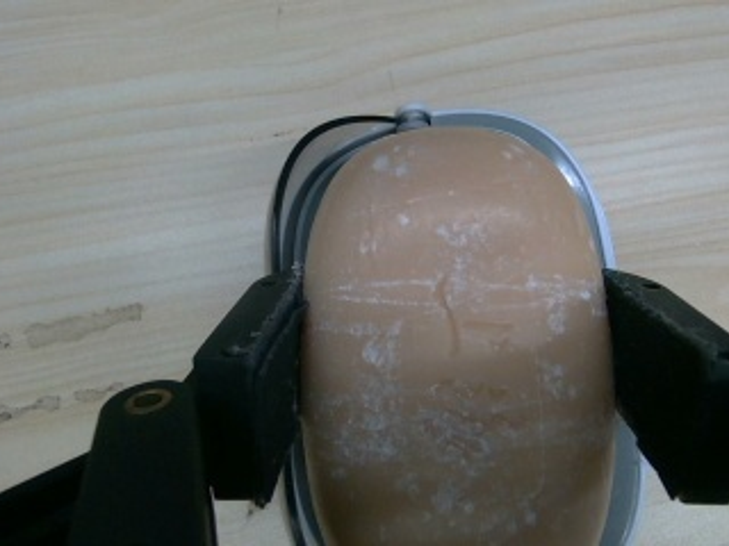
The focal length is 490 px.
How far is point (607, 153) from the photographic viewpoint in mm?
179

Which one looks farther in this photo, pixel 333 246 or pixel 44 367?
pixel 44 367

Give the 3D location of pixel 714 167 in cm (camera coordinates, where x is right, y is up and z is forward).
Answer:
(13.3, 4.0, 17.6)

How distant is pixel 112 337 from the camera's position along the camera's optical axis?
17.3 centimetres

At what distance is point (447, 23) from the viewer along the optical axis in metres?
0.192

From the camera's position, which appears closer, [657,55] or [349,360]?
[349,360]

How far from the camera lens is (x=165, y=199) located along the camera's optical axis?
0.182 meters

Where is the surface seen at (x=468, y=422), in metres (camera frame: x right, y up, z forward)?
(0.016, -0.023, 0.075)

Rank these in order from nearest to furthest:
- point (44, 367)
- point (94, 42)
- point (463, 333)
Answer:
point (463, 333) < point (44, 367) < point (94, 42)

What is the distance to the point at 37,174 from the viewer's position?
0.186m

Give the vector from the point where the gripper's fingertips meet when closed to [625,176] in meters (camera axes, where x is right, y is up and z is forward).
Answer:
(0.077, 0.043, 0.066)

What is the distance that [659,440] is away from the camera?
0.074 m

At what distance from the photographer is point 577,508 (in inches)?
2.97

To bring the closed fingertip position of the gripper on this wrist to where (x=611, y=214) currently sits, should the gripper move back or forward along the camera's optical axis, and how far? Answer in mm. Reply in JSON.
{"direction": "forward", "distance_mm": 63}

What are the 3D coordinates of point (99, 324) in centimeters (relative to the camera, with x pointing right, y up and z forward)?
(-8.9, -1.7, 17.4)

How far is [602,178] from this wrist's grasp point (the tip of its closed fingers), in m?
0.104

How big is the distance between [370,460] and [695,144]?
180 millimetres

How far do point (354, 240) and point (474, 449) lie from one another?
0.040 m

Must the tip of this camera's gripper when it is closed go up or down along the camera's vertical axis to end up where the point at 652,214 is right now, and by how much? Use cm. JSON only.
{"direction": "up", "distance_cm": 2.8}

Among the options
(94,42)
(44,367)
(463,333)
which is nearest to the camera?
(463,333)

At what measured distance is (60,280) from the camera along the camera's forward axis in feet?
0.584

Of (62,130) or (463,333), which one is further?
(62,130)

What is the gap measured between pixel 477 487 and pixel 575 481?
0.016 m

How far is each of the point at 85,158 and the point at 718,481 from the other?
0.677 feet

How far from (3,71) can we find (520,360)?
0.217m

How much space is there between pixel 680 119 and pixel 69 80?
23.3 centimetres

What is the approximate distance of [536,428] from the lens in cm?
7.5
